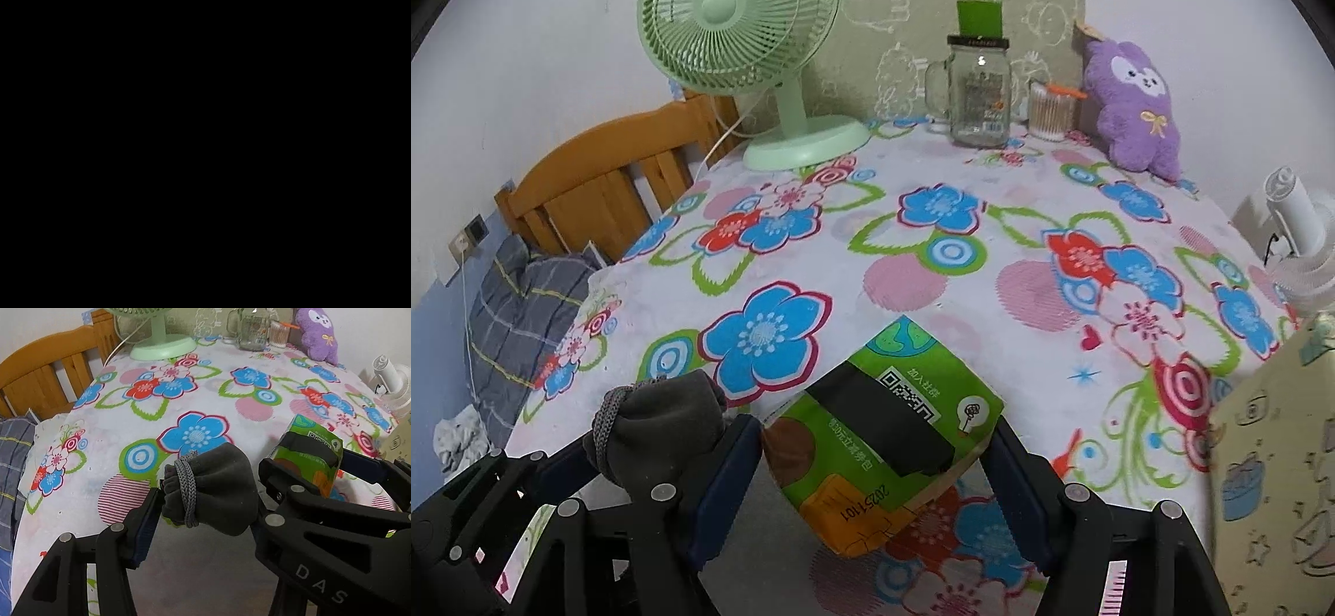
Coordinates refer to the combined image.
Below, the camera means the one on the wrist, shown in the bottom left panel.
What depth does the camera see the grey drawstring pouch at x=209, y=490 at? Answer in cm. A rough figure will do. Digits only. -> 9
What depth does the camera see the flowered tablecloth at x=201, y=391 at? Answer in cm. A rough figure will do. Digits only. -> 28
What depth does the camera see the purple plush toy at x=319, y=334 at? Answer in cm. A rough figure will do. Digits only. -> 38
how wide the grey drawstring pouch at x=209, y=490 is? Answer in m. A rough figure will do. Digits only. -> 0.05
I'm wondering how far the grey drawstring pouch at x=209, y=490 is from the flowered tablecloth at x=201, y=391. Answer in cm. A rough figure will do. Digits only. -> 21
